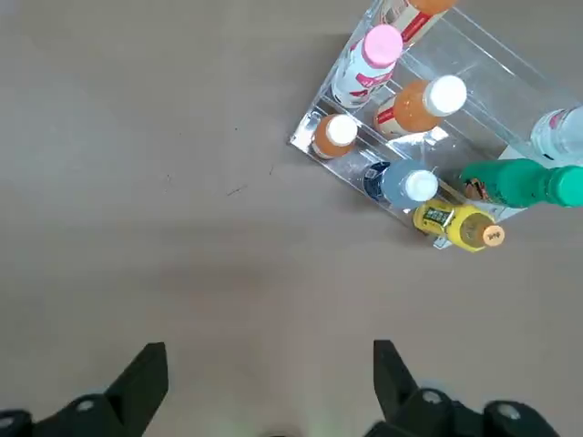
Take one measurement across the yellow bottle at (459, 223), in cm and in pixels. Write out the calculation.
True span: about 6.2 cm
Endpoints: (451, 242), (468, 204)
Span in pixels = sqrt((468 - 451)^2 + (242 - 204)^2) = 42 px
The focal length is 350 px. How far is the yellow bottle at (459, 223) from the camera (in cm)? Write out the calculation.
Distance from the camera = focal length * true span / span in pixels = 350 * 6.2 / 42 = 51.7 cm
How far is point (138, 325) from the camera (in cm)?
69.9
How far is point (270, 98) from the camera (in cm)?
64.3
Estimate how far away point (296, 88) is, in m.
0.640
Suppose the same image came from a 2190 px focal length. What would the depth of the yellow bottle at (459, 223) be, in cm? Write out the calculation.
Distance from the camera = focal length * true span / span in pixels = 2190 * 6.2 / 42 = 323.3 cm
